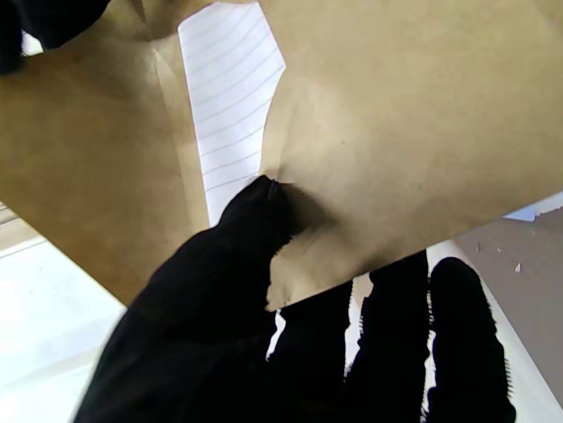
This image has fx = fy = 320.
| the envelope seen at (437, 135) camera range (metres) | 0.103 |
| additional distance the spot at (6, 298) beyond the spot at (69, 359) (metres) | 0.082 |
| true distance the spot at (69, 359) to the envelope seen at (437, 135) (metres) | 0.563 |
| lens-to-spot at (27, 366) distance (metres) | 0.478 |
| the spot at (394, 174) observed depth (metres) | 0.107 |
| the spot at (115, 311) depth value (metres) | 0.501 |
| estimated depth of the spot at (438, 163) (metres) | 0.102 |
